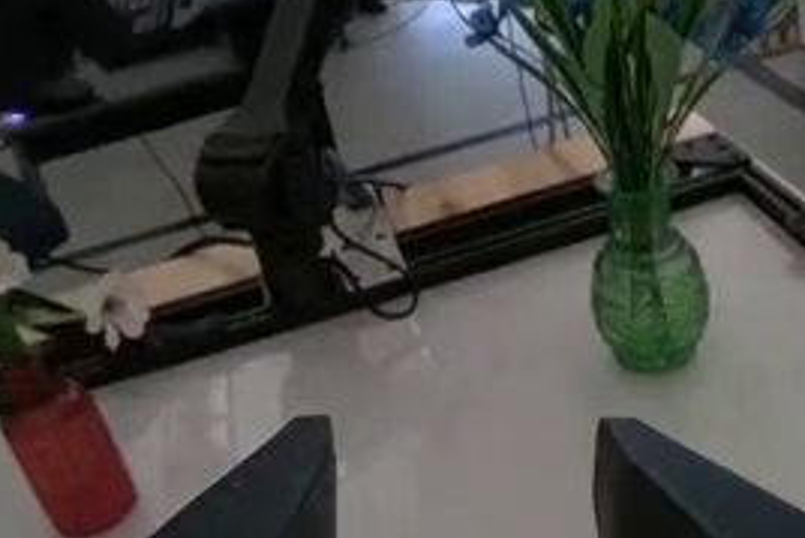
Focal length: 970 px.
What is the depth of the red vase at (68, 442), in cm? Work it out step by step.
Real span ≈ 5.5 cm
Endpoints: (22, 466), (105, 424)
Apparent span = √((105 − 22)² + (466 − 424)²) = 93 px
Depth = focal length × real span ÷ apparent span = 970 × 5.5 ÷ 93 = 57.4 cm
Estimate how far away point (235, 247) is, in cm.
88.3
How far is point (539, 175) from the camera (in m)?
0.87
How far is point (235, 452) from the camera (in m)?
0.67
